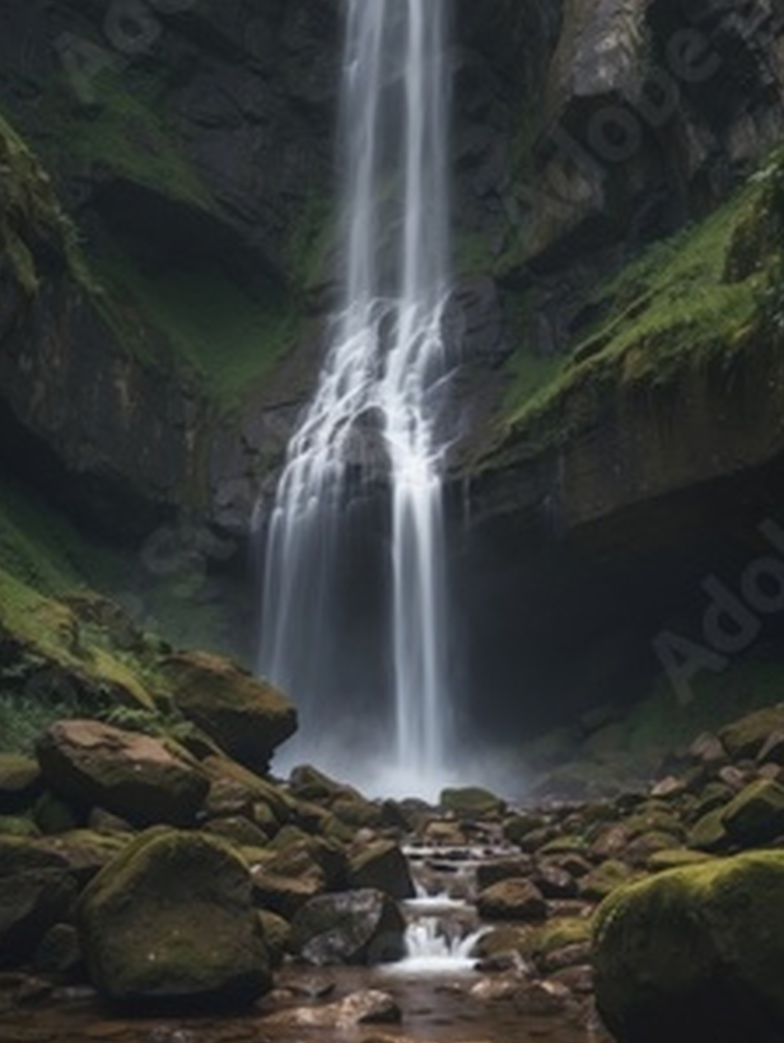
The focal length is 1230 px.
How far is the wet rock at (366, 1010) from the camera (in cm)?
651.6
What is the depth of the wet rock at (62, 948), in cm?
681.2
